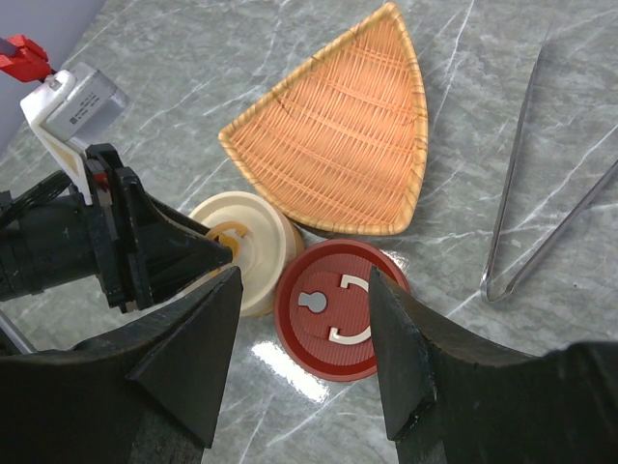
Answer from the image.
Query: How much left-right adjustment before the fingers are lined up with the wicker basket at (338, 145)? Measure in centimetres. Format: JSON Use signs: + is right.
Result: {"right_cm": 2.7}
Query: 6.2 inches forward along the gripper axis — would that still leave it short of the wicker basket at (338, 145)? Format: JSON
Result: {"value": true}
